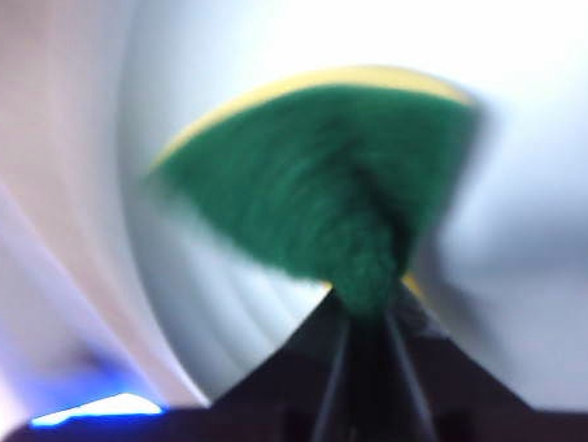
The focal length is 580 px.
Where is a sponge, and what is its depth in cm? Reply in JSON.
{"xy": [380, 155], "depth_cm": 18.7}
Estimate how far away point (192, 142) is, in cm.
19.4
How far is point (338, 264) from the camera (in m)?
0.155
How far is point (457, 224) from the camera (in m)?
0.187
